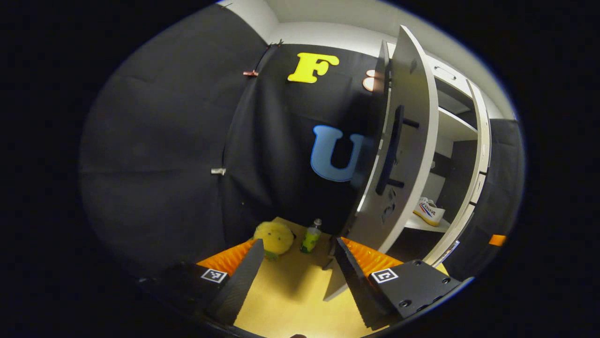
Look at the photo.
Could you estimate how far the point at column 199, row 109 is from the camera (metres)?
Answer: I'd say 0.524 m.
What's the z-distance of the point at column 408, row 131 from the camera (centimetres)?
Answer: 19.8 cm.
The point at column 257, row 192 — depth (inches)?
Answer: Looks like 33.9 in.
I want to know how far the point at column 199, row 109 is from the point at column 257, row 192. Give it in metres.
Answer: Approximately 0.614 m.
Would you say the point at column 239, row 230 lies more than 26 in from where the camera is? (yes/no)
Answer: Yes
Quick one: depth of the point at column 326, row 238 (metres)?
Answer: Around 0.696 m.
